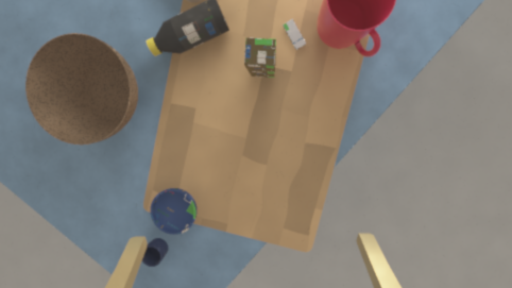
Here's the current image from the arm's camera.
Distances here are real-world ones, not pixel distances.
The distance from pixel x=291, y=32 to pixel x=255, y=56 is 14.5 cm.
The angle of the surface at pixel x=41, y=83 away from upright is 14°.
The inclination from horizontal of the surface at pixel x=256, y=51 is 0°.
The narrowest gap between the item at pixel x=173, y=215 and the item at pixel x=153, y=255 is 2.4 cm.
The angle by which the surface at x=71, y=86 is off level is 55°.
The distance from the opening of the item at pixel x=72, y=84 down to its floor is 8.6 cm.
